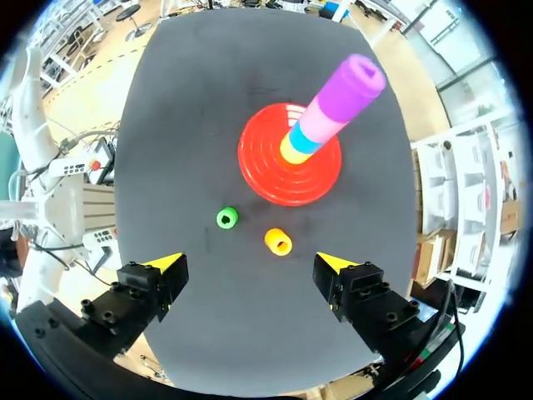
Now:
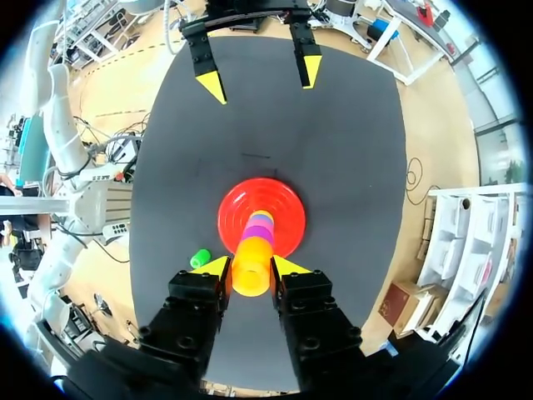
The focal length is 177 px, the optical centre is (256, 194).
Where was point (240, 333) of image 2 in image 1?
[295, 318]
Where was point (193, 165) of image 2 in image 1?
[193, 112]
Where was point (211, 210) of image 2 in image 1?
[225, 154]
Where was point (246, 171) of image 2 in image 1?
[258, 105]
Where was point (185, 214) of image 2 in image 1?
[191, 169]
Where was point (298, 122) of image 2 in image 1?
[295, 62]
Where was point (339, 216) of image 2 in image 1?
[360, 137]
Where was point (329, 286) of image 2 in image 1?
on the gripper
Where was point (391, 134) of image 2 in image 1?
hidden
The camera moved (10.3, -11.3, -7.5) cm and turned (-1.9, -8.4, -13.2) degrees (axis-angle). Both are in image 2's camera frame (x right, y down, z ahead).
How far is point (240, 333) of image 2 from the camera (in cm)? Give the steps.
In image 1: (295, 318)
Lens distortion: too large to triangulate
Estimated depth ≈ 35.2 cm
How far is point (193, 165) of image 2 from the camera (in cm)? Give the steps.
In image 1: (193, 112)
Lens distortion: too large to triangulate
Estimated depth ≈ 36.2 cm
